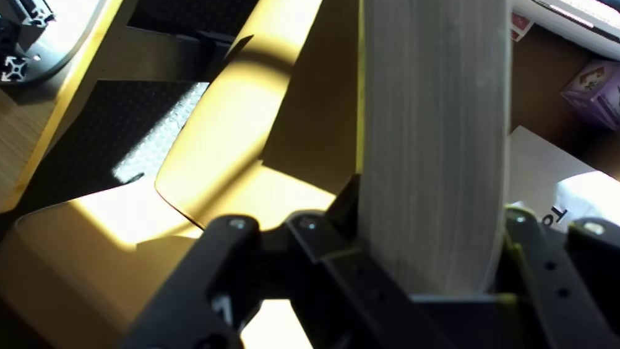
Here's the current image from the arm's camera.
Can you see whether the small purple cube at pixel <609, 93> or pixel <158, 30> is farther from the camera? Reply in plain English. -> Pixel <158, 30>, it's more distant.
Please tell me the depth of pixel <376, 18> as seen from the camera. Answer in millimetres. Reply in plain English. -> Pixel <376, 18> sits about 113 mm away.
How far away does pixel <218, 95> sit from the point where this was shot? Answer in millimetres. Reply in plain English. -> 723 mm or so.
Camera-to-pixel <437, 87> range? Answer in millimetres. Reply in plain English. -> Approximately 112 mm.
Which lies at a shorter distance from the camera: pixel <378, 283> or pixel <299, 132>? Reply in plain English. -> That would be pixel <378, 283>.
How far apart are the small purple cube at pixel <609, 93> and pixel <378, 283> in real space, point to point? Answer in millimetres. Reply in plain English. -> Around 545 mm, point to point.
